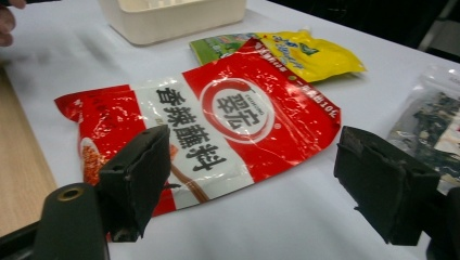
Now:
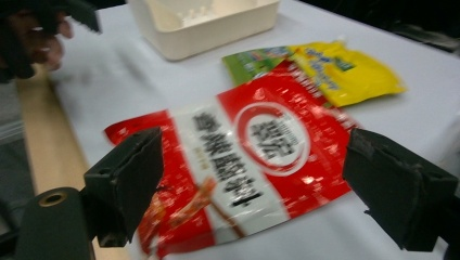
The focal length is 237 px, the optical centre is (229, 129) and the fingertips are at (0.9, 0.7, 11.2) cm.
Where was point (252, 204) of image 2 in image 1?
[214, 169]
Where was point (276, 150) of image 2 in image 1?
[241, 120]
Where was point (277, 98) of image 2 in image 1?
[244, 74]
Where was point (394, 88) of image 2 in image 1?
[356, 67]
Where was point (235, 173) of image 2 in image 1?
[199, 142]
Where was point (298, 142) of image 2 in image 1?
[264, 113]
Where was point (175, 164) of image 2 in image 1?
[134, 131]
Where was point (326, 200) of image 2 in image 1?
[290, 166]
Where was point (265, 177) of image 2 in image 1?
[229, 144]
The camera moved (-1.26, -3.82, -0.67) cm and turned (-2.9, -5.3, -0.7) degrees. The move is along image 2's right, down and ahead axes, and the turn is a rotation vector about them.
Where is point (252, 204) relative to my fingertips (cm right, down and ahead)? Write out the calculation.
Match in image 1: (214, 169)
Lens distortion: small
Without the rotation = (214, 169) rotated by (2.9, 5.3, 0.7) degrees = (236, 157)
Disparity in y = 157 − 204 = -47 px
Pixels from centre = 157 − 129 = 28 px
Depth = (focal length × move down − pixels from centre × move ahead) ÷ disparity = (237 × (-3.82) − 28 × (-0.67)) ÷ (-47) = (-905.34 − (-18.76)) ÷ (-47) = -886.58 ÷ (-47) = 18.9 cm
Right of the camera = (x − centre x) × depth ÷ focal length = (252 − 229) × 18.9 ÷ 237 = 1.8 cm
Down from the camera = (y − centre y) × depth ÷ focal length = (204 − 129) × 18.9 ÷ 237 = 6.0 cm
Offset = (right, down, depth) − fingertips = (1.8, 6.0, 18.9) − (0.9, 0.7, 11.2) = (0.9, 5.3, 7.7) cm
Between the fingers? no
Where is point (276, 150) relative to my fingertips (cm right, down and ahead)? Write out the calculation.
Match in image 1: (241, 120)
Lens distortion: small
Without the rotation = (241, 120) rotated by (2.9, 5.3, 0.7) degrees = (263, 108)
Disparity in y = 108 − 150 = -42 px
Pixels from centre = 108 − 129 = -21 px
Depth = (focal length × move down − pixels from centre × move ahead) ÷ disparity = (237 × (-3.82) − (-21) × (-0.67)) ÷ (-42) = (-905.34 − 14.07) ÷ (-42) = -919.41 ÷ (-42) = 21.9 cm
Right of the camera = (x − centre x) × depth ÷ focal length = (276 − 229) × 21.9 ÷ 237 = 4.3 cm
Down from the camera = (y − centre y) × depth ÷ focal length = (150 − 129) × 21.9 ÷ 237 = 1.9 cm
Offset = (right, down, depth) − fingertips = (4.3, 1.9, 21.9) − (0.9, 0.7, 11.2) = (3.4, 1.2, 10.7) cm
Between the fingers? no
